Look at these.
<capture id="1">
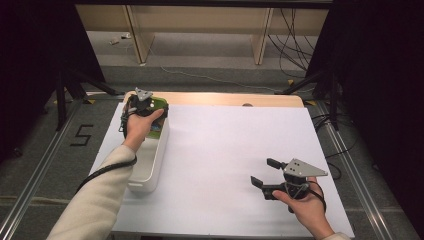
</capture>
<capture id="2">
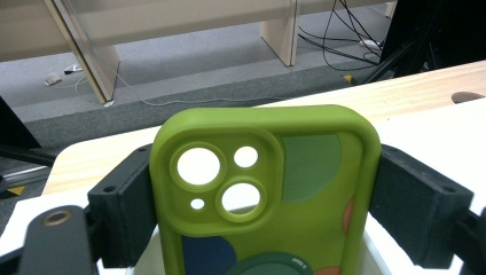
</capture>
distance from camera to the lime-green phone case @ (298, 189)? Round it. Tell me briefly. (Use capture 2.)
Maybe 8 centimeters.
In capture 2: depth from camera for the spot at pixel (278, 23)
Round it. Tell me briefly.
164 centimeters, roughly.
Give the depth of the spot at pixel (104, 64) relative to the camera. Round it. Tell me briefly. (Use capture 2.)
I'd estimate 148 centimeters.
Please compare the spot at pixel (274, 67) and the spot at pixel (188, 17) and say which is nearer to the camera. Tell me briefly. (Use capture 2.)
The spot at pixel (188, 17) sits closer.
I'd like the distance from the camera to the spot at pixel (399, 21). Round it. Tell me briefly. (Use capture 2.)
The depth is 113 centimeters.
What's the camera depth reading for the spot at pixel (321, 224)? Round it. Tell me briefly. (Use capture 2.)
The camera is 8 centimeters from the spot at pixel (321, 224).
